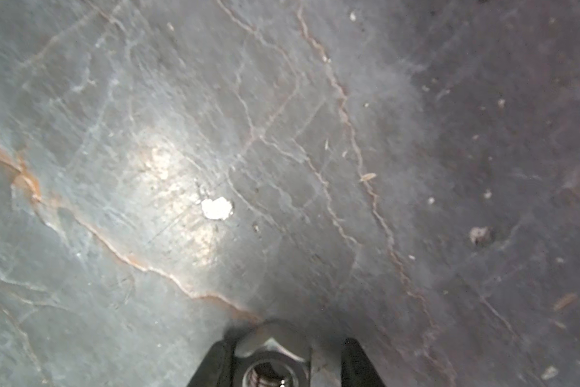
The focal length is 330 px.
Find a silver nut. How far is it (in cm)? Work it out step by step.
Location: (273, 351)
Edge pixels: (234, 371), (310, 371)
Size in pixels = 310 - 234 = 76 px
Real size ≈ 2.1 cm
Depth = focal length × real size / size in pixels = 330 × 2.1 / 76 = 9.1 cm
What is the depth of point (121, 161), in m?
0.09
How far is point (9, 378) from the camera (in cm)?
10.5
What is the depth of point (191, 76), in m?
0.09
